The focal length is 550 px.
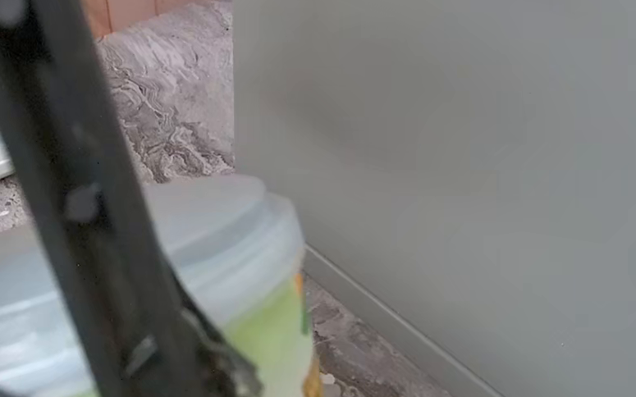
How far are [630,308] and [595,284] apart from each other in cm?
1.2

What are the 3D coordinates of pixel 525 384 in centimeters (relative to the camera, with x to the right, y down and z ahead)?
(8.7, 7.8, 26.9)

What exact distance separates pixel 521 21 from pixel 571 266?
0.278 ft

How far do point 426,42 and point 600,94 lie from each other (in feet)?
0.208

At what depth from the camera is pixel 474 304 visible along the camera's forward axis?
10.74 inches

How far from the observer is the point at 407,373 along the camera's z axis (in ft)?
1.015

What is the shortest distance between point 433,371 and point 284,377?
0.253 m

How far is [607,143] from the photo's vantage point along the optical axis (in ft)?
0.683

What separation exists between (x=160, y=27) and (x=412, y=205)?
47.6 centimetres

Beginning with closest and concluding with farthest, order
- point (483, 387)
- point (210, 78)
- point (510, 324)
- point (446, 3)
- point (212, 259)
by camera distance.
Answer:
point (212, 259) < point (446, 3) < point (510, 324) < point (483, 387) < point (210, 78)

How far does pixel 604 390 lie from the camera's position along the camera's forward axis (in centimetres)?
24.2

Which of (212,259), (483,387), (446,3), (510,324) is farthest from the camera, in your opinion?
(483,387)

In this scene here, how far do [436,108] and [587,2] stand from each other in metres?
0.063

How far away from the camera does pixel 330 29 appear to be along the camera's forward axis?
0.272 m

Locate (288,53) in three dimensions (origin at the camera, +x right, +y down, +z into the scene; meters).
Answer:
(-0.019, -0.069, 0.297)

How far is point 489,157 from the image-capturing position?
240mm

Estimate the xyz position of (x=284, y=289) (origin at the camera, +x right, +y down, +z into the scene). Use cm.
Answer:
(-0.5, 1.1, 6.9)

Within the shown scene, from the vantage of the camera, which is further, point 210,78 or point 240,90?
point 210,78

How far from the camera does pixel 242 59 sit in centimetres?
32.7

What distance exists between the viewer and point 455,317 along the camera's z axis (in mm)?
284

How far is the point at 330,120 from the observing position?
29.5 centimetres

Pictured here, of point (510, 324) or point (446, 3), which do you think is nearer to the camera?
point (446, 3)
